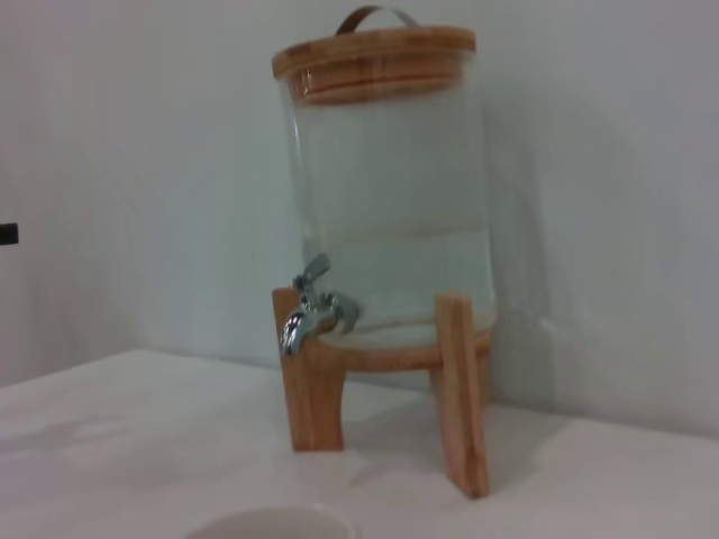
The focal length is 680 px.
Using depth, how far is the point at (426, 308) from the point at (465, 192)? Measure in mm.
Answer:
92 millimeters
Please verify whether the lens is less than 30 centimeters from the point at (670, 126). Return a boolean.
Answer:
false
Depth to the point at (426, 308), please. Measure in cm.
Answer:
49.5 centimeters
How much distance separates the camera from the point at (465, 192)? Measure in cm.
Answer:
50.6 centimeters
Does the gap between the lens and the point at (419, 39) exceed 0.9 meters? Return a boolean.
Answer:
false
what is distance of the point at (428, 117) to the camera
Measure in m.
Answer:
0.484 meters
